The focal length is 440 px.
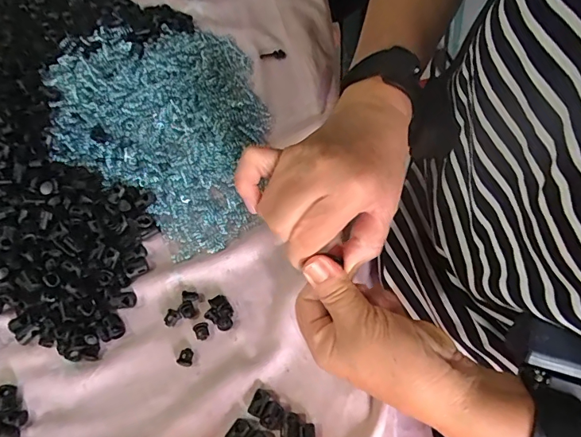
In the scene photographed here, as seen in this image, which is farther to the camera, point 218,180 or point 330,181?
point 218,180

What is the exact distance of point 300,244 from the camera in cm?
29.0

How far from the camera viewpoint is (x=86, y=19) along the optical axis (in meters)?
0.53

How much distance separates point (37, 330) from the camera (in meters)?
0.38

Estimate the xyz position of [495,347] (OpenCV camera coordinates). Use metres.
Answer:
(0.163, 0.102, 0.345)

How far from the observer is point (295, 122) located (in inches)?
18.77

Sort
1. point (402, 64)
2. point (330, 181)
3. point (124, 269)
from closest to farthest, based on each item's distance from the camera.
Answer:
point (330, 181)
point (402, 64)
point (124, 269)

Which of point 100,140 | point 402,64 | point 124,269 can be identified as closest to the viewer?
point 402,64

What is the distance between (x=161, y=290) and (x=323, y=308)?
0.17 meters

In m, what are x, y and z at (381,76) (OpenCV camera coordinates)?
(0.067, -0.104, 0.327)

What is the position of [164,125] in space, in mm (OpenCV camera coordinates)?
(-130, -97, 470)

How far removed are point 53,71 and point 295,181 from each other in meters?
0.35

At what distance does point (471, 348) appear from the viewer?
36.7 centimetres

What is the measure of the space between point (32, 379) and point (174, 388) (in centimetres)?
11.5

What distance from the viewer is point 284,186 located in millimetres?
293

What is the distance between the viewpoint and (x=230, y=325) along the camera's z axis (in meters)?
0.38

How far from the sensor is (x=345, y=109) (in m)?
0.32

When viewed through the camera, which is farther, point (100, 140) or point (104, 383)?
point (100, 140)

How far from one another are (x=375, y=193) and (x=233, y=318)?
17.9 centimetres

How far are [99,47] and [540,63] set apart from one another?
1.494ft

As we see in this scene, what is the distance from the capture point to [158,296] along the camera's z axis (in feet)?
1.31

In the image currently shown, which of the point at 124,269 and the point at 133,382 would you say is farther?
the point at 124,269

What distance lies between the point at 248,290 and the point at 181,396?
102 millimetres
